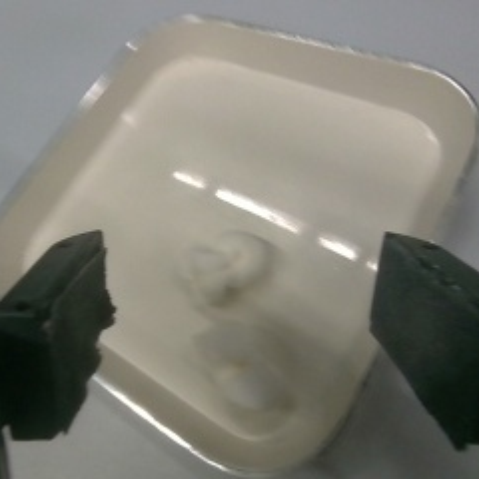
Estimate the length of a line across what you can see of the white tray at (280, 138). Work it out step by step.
Physical size ≈ 16.0 cm
Edge pixels: (126, 404), (308, 40)
Size in pixels = √((308 - 126)² + (404 - 40)²) = 407 px
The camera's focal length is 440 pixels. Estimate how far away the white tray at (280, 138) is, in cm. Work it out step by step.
Depth = focal length · physical size / size in pixels = 440 · 16.0 / 407 = 17.3 cm
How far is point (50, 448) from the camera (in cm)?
15.7
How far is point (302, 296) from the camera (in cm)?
15.2
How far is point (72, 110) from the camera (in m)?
0.230
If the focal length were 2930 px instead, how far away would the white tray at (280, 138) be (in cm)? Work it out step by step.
Depth = focal length · physical size / size in pixels = 2930 · 16.0 / 407 = 115.2 cm
